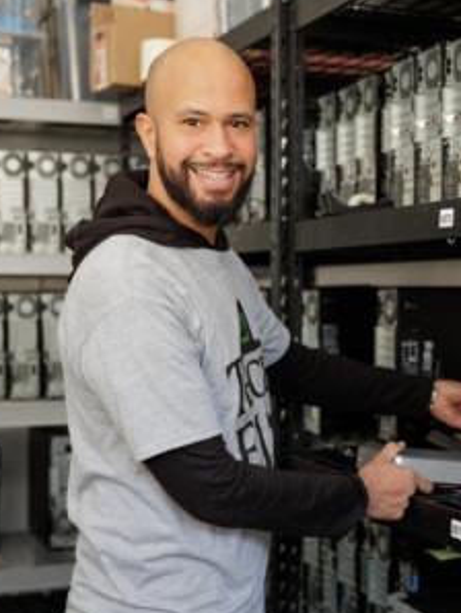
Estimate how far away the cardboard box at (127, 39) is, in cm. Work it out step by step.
Opposite edges: (131, 4), (131, 89)
True span: about 24.2 cm
Apparent span = 89 - 4 = 85 px
Focal length: about 1080 px
Distance = focal length * true span / apparent span = 1080 * 24.2 / 85 = 307.5 cm
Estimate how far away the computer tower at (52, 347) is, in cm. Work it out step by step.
Opposite edges: (52, 293), (52, 398)
True span: about 32.7 cm
Apparent span = 398 - 293 = 105 px
Distance = focal length * true span / apparent span = 1080 * 32.7 / 105 = 336.3 cm
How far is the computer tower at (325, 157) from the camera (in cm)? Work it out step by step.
Opposite edges: (325, 94), (325, 208)
True span: about 25.0 cm
Apparent span = 208 - 94 = 114 px
Distance = focal length * true span / apparent span = 1080 * 25.0 / 114 = 236.8 cm
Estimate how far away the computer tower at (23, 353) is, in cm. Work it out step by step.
Opposite edges: (24, 293), (23, 400)
True span: about 32.7 cm
Apparent span = sqrt((24 - 23)^2 + (400 - 293)^2) = 107 px
Distance = focal length * true span / apparent span = 1080 * 32.7 / 107 = 330.1 cm
